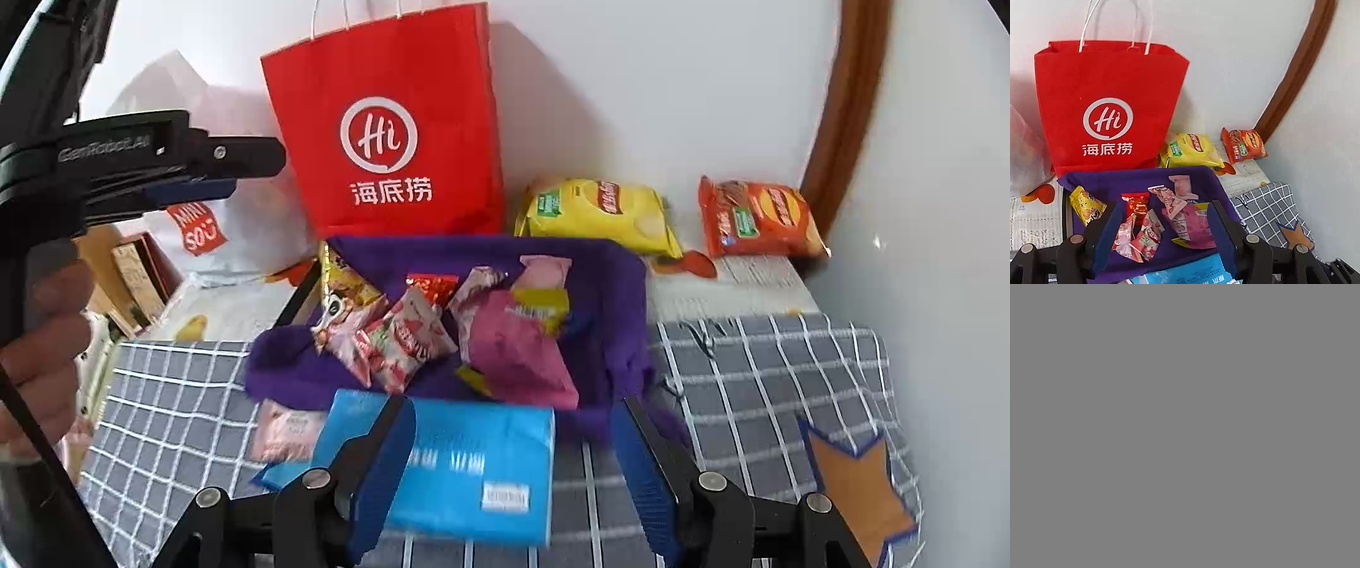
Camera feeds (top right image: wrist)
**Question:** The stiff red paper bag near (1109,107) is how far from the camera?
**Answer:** Close to 26.1 centimetres.

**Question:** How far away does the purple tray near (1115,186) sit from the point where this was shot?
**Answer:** Maybe 34.4 centimetres.

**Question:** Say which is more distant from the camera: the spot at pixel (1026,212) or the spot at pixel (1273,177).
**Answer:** The spot at pixel (1273,177) is more distant.

